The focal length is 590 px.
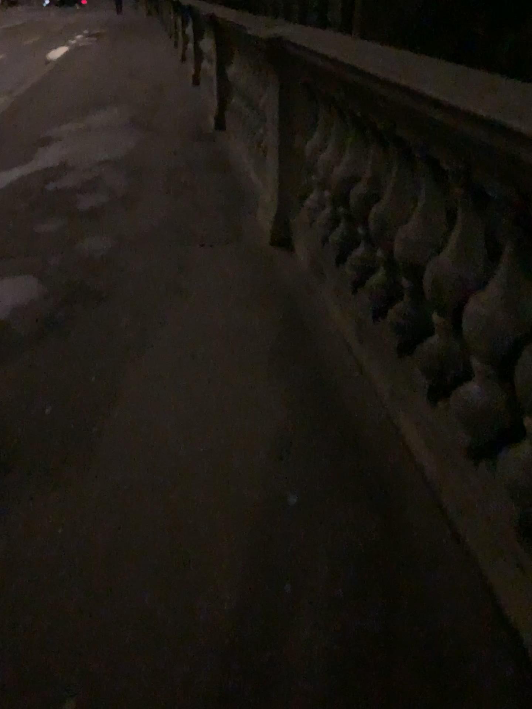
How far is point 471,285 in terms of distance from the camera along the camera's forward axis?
1651 mm

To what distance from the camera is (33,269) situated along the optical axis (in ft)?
10.6

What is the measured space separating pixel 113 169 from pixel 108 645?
4.27 m

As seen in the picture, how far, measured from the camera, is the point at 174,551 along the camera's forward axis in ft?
5.20

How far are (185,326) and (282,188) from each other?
1.15 metres

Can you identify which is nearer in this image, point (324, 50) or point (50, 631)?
point (50, 631)

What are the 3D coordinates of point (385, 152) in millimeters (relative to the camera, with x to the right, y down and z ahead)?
(441, -713, 2176)

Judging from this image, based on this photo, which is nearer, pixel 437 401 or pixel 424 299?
pixel 437 401

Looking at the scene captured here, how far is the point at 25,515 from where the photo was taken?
1708 millimetres

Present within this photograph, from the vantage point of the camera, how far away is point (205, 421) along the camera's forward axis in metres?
2.06

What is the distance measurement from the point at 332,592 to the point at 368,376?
0.94 meters

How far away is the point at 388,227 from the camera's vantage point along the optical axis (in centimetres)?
219

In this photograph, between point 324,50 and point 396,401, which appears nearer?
point 396,401

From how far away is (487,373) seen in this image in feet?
5.03

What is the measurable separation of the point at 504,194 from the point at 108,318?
6.11 feet

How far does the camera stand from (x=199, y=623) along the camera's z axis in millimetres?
1400

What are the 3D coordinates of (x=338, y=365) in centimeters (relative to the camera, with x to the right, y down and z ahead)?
(29, 7, 235)

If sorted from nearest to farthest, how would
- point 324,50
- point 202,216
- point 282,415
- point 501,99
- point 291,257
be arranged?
point 501,99 < point 282,415 < point 324,50 < point 291,257 < point 202,216

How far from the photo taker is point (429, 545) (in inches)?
62.4

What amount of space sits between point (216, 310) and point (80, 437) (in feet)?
3.25

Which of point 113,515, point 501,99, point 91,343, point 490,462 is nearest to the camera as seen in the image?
point 501,99

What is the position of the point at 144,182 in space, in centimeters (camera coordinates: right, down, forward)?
(-93, -127, 459)

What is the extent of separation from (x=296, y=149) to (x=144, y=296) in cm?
114
